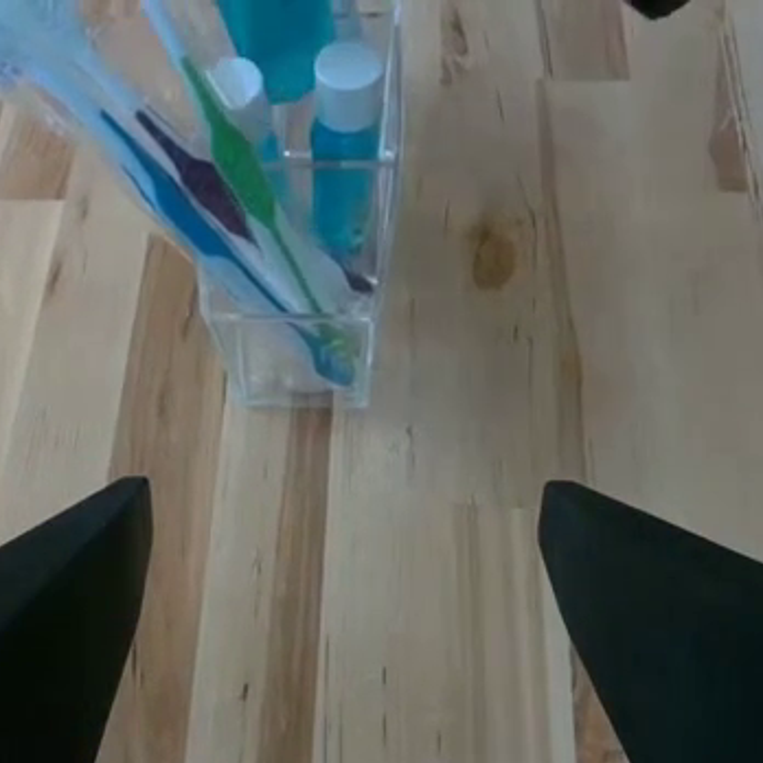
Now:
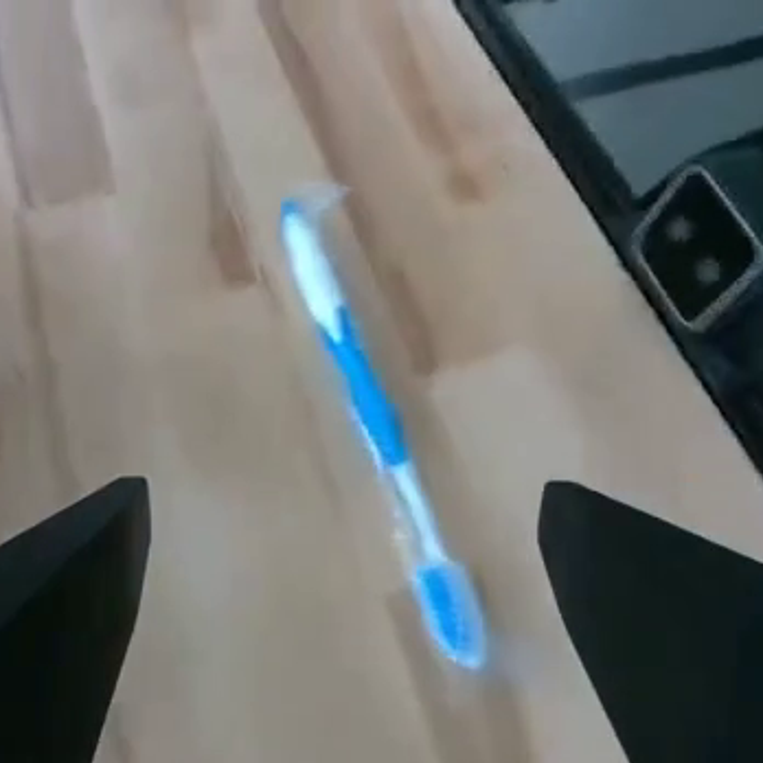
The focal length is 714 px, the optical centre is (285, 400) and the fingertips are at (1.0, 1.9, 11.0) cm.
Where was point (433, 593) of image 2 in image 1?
out of view
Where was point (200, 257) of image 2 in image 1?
[701, 157]
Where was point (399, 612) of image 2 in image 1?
out of view
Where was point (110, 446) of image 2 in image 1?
[601, 289]
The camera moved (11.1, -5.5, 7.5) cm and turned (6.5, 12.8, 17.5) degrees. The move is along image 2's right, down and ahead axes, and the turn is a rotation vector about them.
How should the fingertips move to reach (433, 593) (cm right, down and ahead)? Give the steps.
In image 1: out of view, so can't triangulate
Depth by eye ~ 21.4 cm
Right of the camera = (x - centre x) * depth / focal length = (433 - 285) * 21.4 / 714 = 4.4 cm
Down from the camera = (y - centre y) * depth / focal length = (593 - 400) * 21.4 / 714 = 5.8 cm
From the fingertips = (right, down, depth) - fingertips = (4.4, 5.8, 21.4) - (1.0, 1.9, 11.0) = (3.4, 3.9, 10.4) cm
Between the fingers? no
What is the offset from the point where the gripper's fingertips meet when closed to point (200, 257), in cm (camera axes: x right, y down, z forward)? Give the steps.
In image 1: (701, 157)
Lens distortion: small
Corrected for the turn = (701, 157) rotated by (-6.5, -12.8, -17.5) degrees = (433, 183)
Shift in x = 433 - 200 = 233 px
Pixels from centre = 433 - 285 = 148 px
Depth = (focal length * move right - pixels from centre * move ahead) / shift = (714 * 11.1 - 148 * 7.5) / 233 = (7925.4 - 1110) / 233 = 6815.4 / 233 = 29.3 cm
Right of the camera = (x - centre x) * depth / focal length = (200 - 285) * 29.3 / 714 = -3.5 cm
Down from the camera = (y - centre y) * depth / focal length = (257 - 400) * 29.3 / 714 = -5.9 cm
From the fingertips = (right, down, depth) - fingertips = (-3.5, -5.9, 29.3) - (1.0, 1.9, 11.0) = (-4.5, -7.8, 18.3) cm
Between the fingers? no
